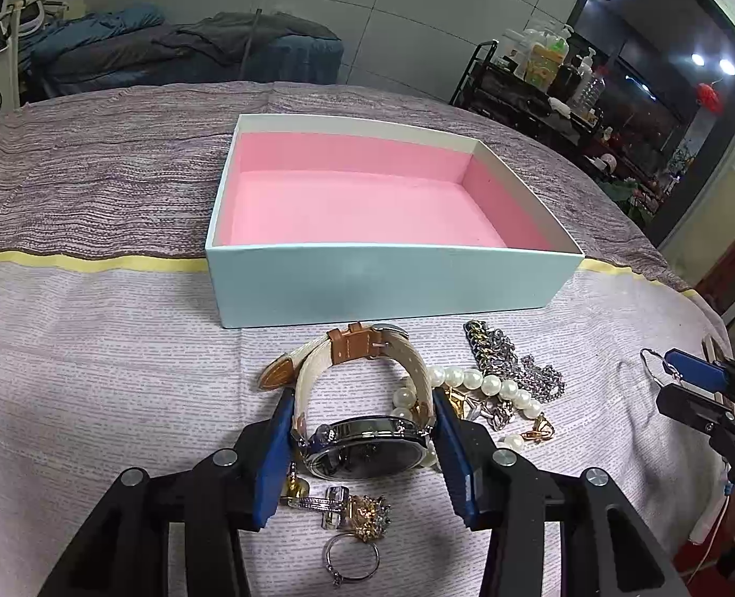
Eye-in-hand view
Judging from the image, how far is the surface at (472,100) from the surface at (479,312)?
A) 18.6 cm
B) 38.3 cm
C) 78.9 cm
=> C
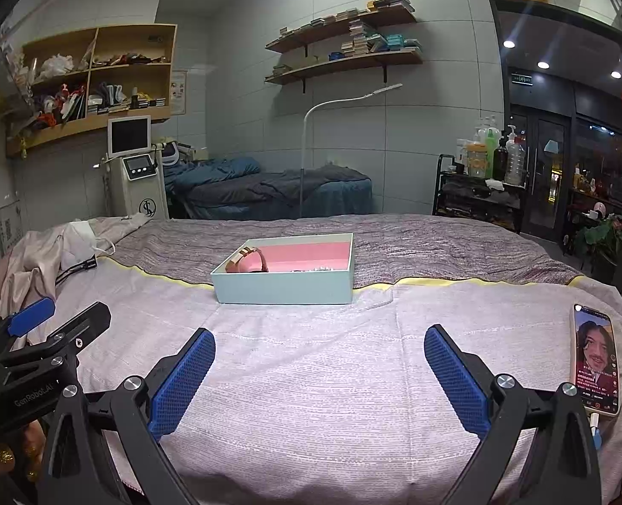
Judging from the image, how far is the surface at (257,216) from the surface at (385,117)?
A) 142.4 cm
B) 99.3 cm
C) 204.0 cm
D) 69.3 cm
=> B
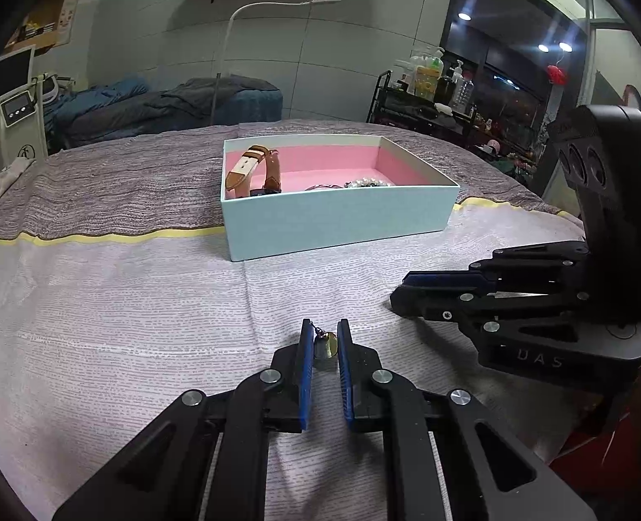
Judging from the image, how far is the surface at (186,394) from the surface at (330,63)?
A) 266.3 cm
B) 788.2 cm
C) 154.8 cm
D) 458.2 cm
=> C
